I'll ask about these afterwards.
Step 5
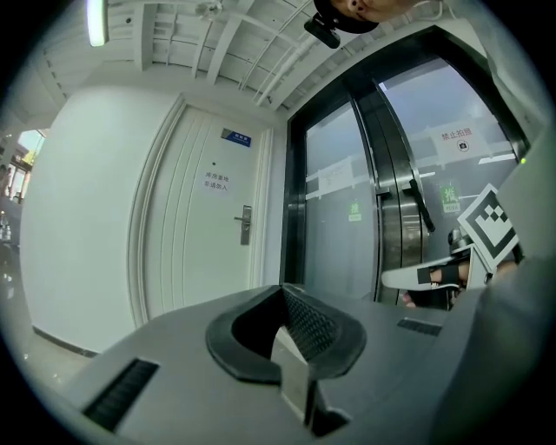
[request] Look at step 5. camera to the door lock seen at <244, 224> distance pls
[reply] 108 cm
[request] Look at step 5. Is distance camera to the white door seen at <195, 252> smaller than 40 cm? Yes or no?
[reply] No
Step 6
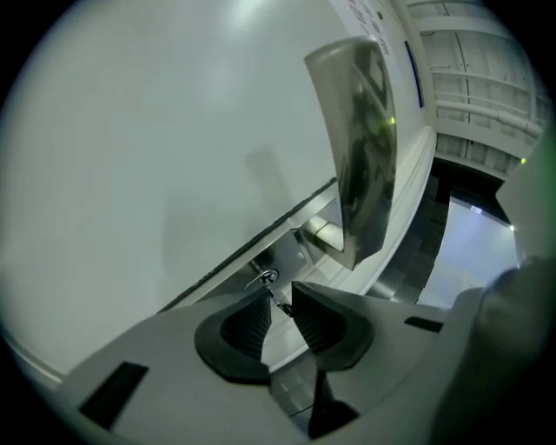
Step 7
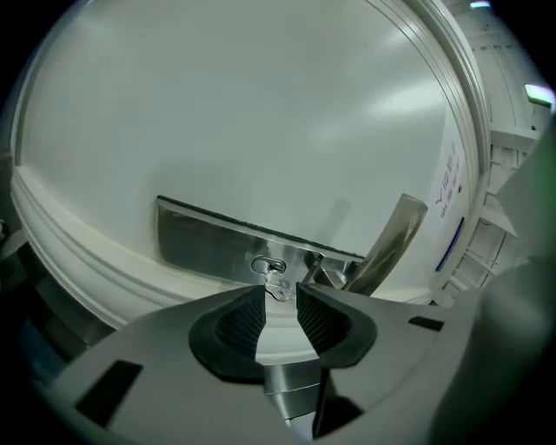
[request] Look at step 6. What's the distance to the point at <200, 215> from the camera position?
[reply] 8 cm
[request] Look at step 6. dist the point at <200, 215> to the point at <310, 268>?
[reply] 12 cm
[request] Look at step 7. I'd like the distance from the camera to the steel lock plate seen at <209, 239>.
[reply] 11 cm
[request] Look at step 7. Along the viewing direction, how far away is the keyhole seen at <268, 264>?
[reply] 13 cm
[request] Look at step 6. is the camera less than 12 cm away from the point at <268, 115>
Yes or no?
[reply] Yes
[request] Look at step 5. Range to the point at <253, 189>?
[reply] 114 cm
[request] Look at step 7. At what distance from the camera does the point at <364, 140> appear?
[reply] 11 cm
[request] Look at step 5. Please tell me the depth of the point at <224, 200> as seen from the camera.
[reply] 100 cm
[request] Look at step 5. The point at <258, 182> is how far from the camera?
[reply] 116 cm
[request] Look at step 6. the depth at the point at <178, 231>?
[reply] 7 cm
